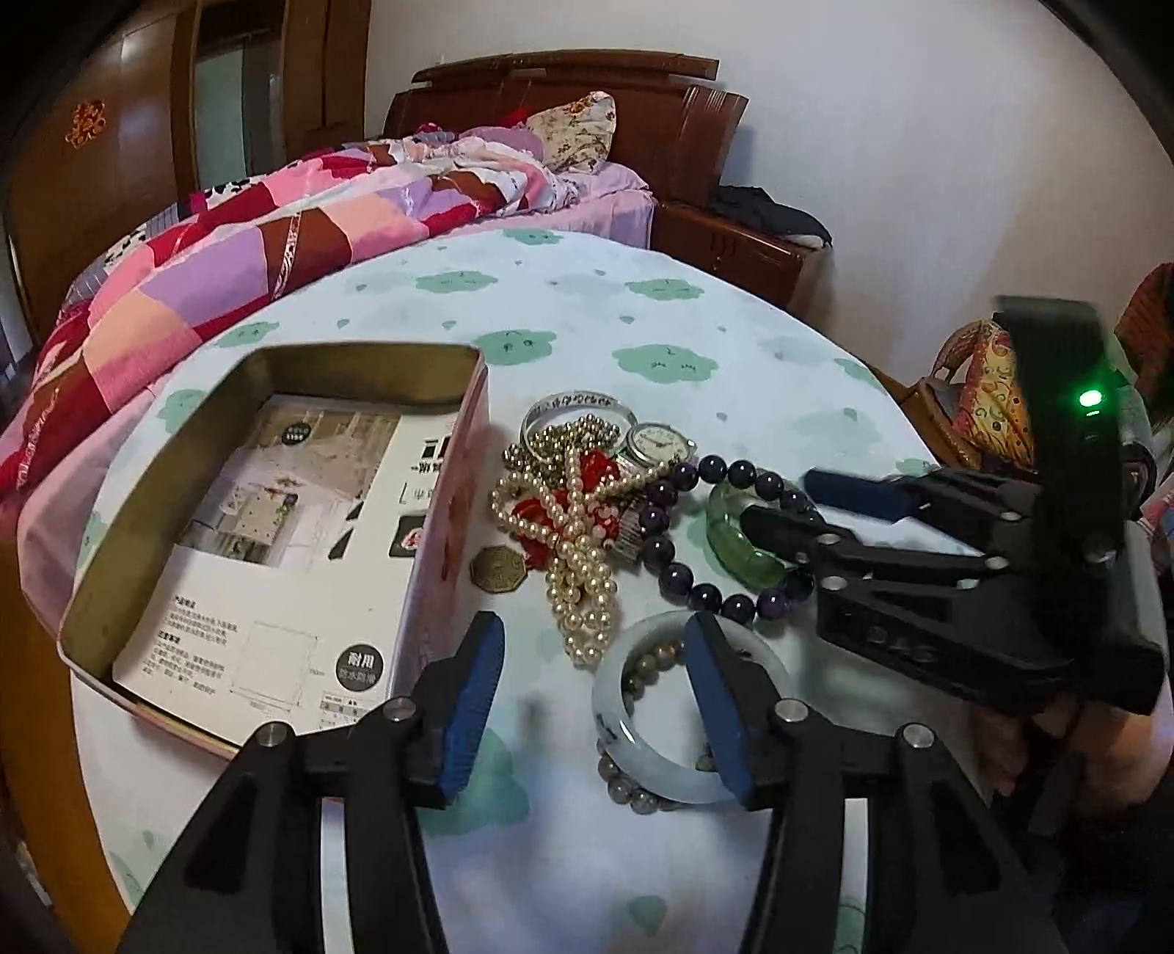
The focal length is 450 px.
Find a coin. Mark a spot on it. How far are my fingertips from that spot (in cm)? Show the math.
Where the fingertips would meet: pixel (591, 623), depth ≈ 13.1 cm
Coin: pixel (499, 568), depth ≈ 18.1 cm
Ahead = object depth - fingertip depth = 18.1 - 13.1 = 5.0 cm
Right of the fingertips ≈ -3.8 cm
Down from the fingertips ≈ -0.9 cm
Distance = sqrt(ahead^2 + right^2 + down^2) = sqrt(5.0^2 + (-3.8)^2 + (-0.9)^2) = 6.3 cm
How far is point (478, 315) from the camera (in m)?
0.311
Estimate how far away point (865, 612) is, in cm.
10.2
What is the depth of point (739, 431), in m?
0.256
